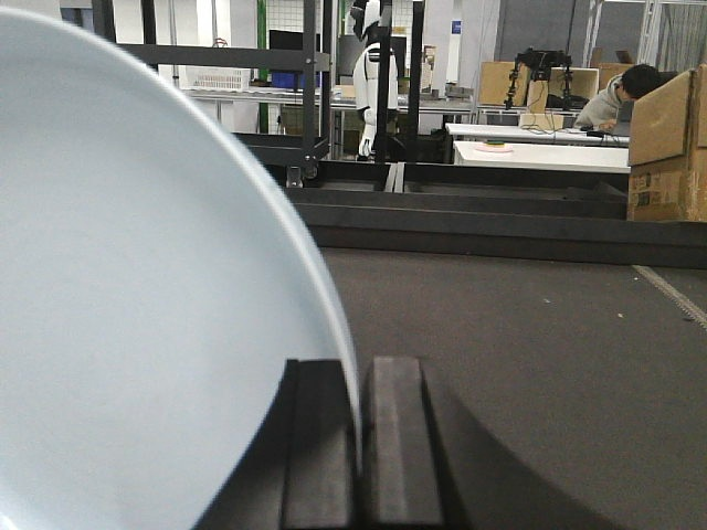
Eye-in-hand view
Between the plate at pixel (x=143, y=310) and the point at (x=521, y=438), the one that lies farther from the camera is the point at (x=521, y=438).
Between the point at (x=551, y=480) and the point at (x=175, y=483), the one that lies farther from the camera is the point at (x=551, y=480).
Between the point at (x=510, y=256) and the point at (x=135, y=307), the one that lies farther from the camera is the point at (x=510, y=256).
The distance from the camera to the point at (x=4, y=36) is 0.124 m.
The picture puts the point at (x=246, y=173) at a depth of 0.110 m.
The distance of the point at (x=246, y=173) from the point at (x=135, y=307) is about 0.056 m.
